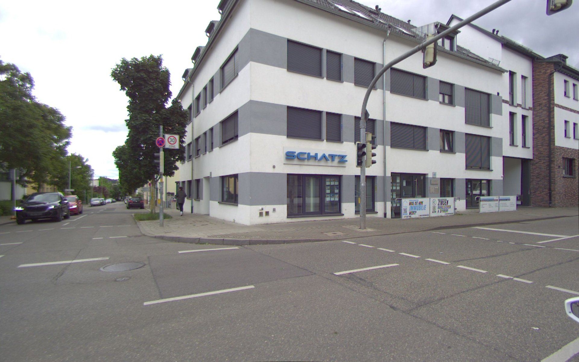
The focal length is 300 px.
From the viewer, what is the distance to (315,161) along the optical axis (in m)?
13.2

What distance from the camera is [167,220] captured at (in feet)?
45.2

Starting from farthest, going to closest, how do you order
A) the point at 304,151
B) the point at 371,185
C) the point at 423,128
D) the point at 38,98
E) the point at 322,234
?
the point at 38,98
the point at 423,128
the point at 371,185
the point at 304,151
the point at 322,234

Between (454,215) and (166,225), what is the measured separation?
43.4 ft

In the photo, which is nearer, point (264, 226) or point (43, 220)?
point (264, 226)

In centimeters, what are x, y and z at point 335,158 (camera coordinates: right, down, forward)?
(200, -109, 1370)

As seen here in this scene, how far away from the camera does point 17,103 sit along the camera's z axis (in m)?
20.2

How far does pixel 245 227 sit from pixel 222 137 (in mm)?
6551

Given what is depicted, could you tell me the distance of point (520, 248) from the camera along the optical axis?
7.30 m

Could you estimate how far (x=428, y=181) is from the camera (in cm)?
1692

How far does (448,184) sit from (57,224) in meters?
20.8

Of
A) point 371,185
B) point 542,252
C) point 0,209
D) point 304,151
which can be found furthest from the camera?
point 0,209

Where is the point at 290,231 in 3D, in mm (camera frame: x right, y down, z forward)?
(-42, 1468, 9396)

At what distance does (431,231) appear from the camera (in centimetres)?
1024

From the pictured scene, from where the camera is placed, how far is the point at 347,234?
947 centimetres

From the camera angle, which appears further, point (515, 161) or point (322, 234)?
point (515, 161)

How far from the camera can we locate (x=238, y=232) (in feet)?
29.2

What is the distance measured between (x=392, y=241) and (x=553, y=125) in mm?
22155

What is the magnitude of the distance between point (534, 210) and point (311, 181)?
14.1 m

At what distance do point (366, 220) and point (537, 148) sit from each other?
61.9 feet

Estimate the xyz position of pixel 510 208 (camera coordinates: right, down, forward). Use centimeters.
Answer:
(1309, 148, 1779)

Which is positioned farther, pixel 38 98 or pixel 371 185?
pixel 38 98

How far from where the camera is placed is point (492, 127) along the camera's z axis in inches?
795
